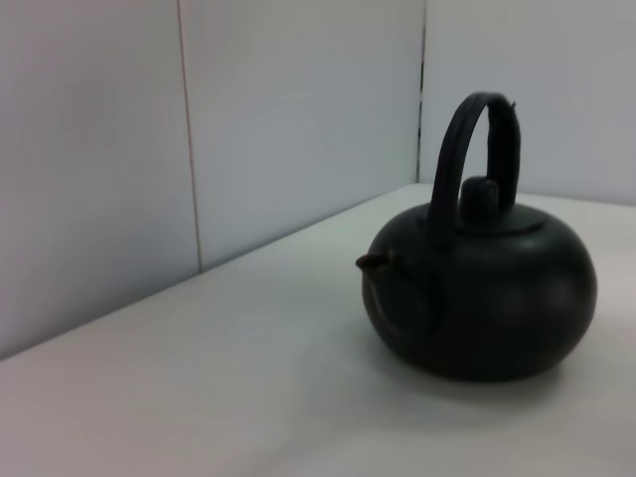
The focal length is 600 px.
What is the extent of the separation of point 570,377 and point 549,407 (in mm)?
39

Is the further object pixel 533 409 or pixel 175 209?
pixel 175 209

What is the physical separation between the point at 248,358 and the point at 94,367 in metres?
0.097

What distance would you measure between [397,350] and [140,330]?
0.186 m

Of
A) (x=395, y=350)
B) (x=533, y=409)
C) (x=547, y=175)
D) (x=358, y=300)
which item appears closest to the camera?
(x=533, y=409)

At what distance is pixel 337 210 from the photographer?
28.14 inches

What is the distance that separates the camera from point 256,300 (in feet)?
1.565

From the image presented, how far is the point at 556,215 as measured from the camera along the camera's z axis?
681 millimetres

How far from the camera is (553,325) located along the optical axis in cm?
32.8

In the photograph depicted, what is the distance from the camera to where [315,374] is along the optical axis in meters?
0.370

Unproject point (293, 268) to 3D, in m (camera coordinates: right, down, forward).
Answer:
(-0.016, 0.025, 0.543)

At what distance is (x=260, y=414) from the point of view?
332mm

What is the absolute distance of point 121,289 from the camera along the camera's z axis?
1.572ft

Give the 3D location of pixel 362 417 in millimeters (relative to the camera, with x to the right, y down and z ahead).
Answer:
(27, 95, 326)

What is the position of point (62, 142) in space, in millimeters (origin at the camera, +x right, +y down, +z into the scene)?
(-170, -67, 418)

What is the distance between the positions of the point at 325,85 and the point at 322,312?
0.299 m

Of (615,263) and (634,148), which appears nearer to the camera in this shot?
(615,263)

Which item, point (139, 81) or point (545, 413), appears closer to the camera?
point (545, 413)

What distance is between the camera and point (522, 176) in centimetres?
78.7

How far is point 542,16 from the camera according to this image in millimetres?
728

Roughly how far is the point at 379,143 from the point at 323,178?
0.127 metres

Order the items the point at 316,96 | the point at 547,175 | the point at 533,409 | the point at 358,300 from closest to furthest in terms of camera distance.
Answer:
the point at 533,409, the point at 358,300, the point at 316,96, the point at 547,175

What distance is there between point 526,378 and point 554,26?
52.1 centimetres
